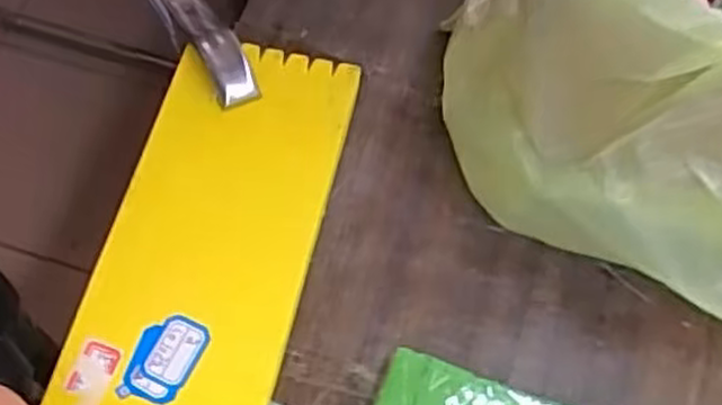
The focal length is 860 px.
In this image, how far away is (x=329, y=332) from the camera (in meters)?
0.342

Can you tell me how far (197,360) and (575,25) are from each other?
0.178 metres

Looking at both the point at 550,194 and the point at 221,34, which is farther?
the point at 221,34

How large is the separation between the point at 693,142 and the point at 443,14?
148 millimetres

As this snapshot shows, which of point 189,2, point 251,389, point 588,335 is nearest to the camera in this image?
point 251,389

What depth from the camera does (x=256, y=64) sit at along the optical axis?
0.386 m

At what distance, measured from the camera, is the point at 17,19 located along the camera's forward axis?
125.1 cm

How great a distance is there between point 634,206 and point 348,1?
0.169 metres

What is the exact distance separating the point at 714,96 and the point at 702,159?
2.1 cm

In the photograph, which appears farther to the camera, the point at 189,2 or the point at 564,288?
the point at 189,2

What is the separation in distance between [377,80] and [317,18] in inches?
1.69

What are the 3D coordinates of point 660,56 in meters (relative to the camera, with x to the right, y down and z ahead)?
(0.095, -0.046, 0.301)

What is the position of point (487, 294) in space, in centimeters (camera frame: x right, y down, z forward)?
(4.9, 3.8, 35.7)

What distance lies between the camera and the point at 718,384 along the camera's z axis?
0.350 m

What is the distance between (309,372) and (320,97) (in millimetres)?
122

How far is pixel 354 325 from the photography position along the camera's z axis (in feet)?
1.128

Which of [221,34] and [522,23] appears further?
[221,34]

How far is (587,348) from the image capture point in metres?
0.353

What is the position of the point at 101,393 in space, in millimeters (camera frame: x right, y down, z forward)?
(-96, 71, 303)

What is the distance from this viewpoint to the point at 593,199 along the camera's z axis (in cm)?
32.2

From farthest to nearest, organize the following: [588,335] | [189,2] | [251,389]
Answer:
[189,2] > [588,335] > [251,389]

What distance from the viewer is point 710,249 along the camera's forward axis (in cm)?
32.3

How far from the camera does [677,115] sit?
30.7cm
